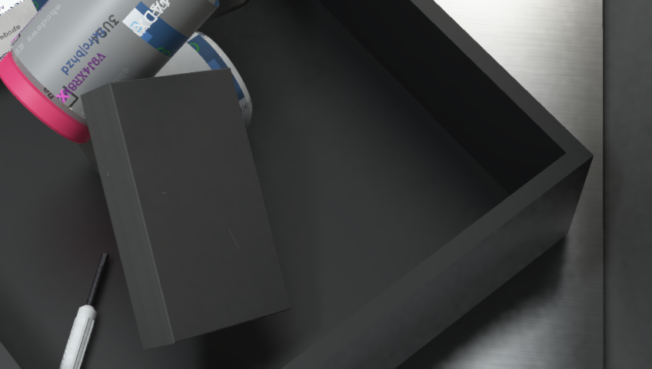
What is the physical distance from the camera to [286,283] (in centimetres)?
107.6

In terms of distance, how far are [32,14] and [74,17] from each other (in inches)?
7.31

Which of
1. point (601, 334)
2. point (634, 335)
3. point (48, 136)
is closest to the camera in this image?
point (634, 335)

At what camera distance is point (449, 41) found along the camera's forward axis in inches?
40.95

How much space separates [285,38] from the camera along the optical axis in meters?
1.18

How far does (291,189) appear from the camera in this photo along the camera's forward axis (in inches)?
43.82

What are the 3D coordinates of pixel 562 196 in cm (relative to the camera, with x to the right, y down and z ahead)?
(16.4, 0.8, 101.5)

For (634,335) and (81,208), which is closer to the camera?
(634,335)

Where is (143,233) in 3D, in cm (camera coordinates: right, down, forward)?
(-11.8, 3.2, 94.7)

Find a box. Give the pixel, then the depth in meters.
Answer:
(184,204), 0.971 meters

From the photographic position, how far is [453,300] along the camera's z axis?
1.02 m

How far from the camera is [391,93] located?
1.15 metres

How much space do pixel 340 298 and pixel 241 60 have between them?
0.22 metres

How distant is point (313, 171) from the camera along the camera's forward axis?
1120 mm

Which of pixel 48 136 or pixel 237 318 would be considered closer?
pixel 237 318

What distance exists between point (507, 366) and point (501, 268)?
0.07m

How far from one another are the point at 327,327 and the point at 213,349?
3.29 inches

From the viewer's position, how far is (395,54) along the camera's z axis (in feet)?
3.71
